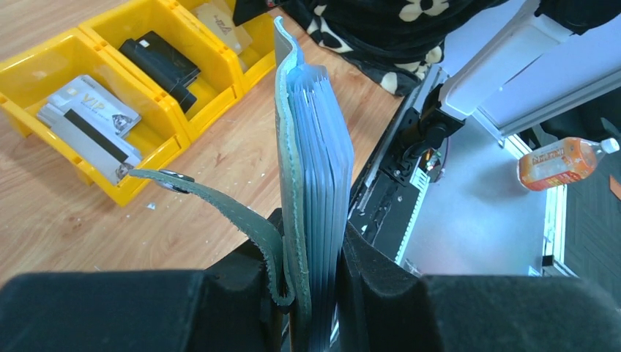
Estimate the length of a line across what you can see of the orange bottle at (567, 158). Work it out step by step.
Physical size ≈ 10.3 cm
Edge pixels: (561, 140), (575, 181)
Size in pixels = √((575 − 561)² + (181 − 140)²) = 43 px
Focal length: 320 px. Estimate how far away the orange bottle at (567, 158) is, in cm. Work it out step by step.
Distance from the camera = focal length × physical size ÷ size in pixels = 320 × 10.3 ÷ 43 = 76.7 cm
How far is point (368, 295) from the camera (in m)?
0.061
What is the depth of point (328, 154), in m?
0.084
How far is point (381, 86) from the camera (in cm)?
70.7
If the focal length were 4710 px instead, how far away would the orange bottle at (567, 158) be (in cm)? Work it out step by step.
Distance from the camera = focal length × physical size ÷ size in pixels = 4710 × 10.3 ÷ 43 = 1128.2 cm
